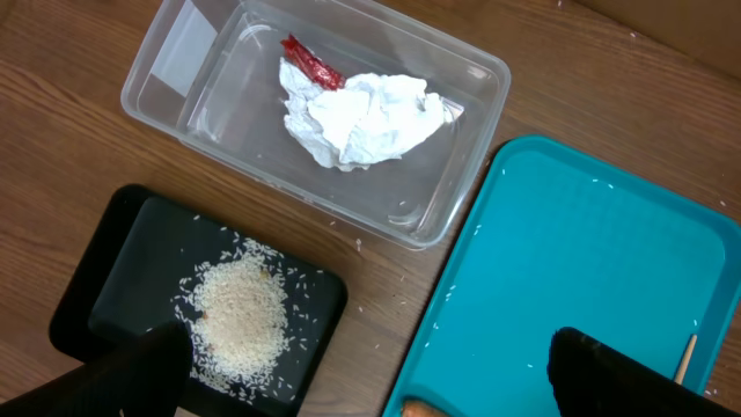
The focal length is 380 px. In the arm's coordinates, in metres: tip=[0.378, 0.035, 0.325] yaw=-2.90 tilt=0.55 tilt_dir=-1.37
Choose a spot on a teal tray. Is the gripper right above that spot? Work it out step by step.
Teal tray: at (591, 253)
Going straight down, the gripper lands at: (361, 265)
Offset right in the picture ≈ 0.258 m
Offset up in the picture ≈ 0.017 m
Picture right, in the arm's axes = (cos(yaw), sin(yaw)) = (cos(-2.90), sin(-2.90)) = (-0.971, -0.239)
Picture up, in the arm's axes = (-sin(yaw), cos(yaw)) = (0.239, -0.971)
Move = offset right × picture right + offset up × picture up = 0.258 × (-0.971, -0.239) + 0.017 × (0.239, -0.971) = (-0.246, -0.078) m
Goal = tip + move = (0.378, 0.035) + (-0.246, -0.078) = (0.132, -0.043) m
Length of the move = √((-0.246)² + (-0.078)²) = 0.258 m
Lined up (within 0.02 m)? 0.258 ≥ 0.02, so no
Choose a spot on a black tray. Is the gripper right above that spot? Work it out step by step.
Black tray: at (153, 239)
Going straight down, the gripper lands at: (361, 265)
Offset right in the picture ≈ -0.237 m
Offset up in the picture ≈ 0.025 m
Picture right, in the arm's axes = (cos(yaw), sin(yaw)) = (cos(-2.90), sin(-2.90)) = (-0.971, -0.239)
Picture up, in the arm's axes = (-sin(yaw), cos(yaw)) = (0.239, -0.971)
Move = offset right × picture right + offset up × picture up = -0.237 × (-0.971, -0.239) + 0.025 × (0.239, -0.971) = (0.236, 0.032) m
Goal = tip + move = (0.378, 0.035) + (0.236, 0.032) = (0.614, 0.067) m
Length of the move = √(0.236² + 0.032²) = 0.238 m
Lined up (within 0.02 m)? 0.238 ≥ 0.02, so no
